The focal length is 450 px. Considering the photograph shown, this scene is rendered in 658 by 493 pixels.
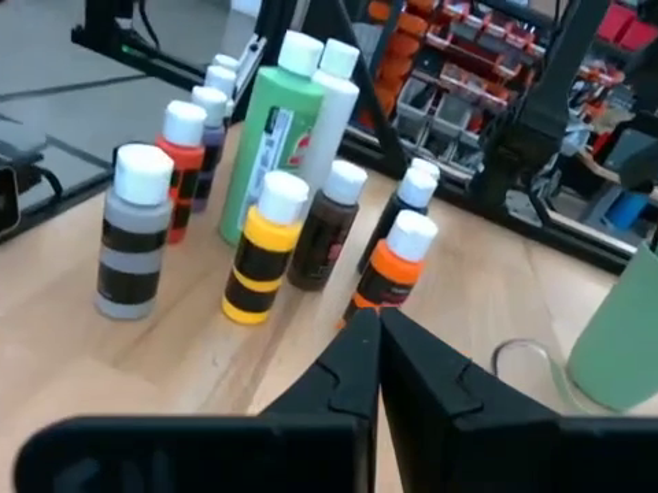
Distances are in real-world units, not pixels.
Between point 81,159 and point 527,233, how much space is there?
195.2cm

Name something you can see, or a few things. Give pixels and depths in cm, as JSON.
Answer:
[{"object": "green cup", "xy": [651, 333], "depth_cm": 31.0}]

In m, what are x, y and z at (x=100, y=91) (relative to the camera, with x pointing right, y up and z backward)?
(-1.351, 0.921, -2.637)

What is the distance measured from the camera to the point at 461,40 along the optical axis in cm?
208.2

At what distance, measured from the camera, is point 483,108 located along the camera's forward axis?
214.4 centimetres

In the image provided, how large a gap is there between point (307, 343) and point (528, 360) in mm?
198

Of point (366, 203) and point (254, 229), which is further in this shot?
point (366, 203)

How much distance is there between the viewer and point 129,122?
2.42 meters

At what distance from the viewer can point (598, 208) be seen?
2296 millimetres

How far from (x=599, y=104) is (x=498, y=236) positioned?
5.822 feet

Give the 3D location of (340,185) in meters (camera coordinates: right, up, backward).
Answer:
(0.008, 0.041, -0.302)

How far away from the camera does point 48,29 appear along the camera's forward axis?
3.19m

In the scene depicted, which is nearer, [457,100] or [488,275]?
[488,275]

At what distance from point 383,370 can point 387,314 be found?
1.5 cm

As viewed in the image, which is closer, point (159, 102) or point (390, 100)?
point (390, 100)

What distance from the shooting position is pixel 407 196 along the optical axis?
349 mm

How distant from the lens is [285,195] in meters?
0.25

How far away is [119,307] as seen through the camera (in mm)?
252
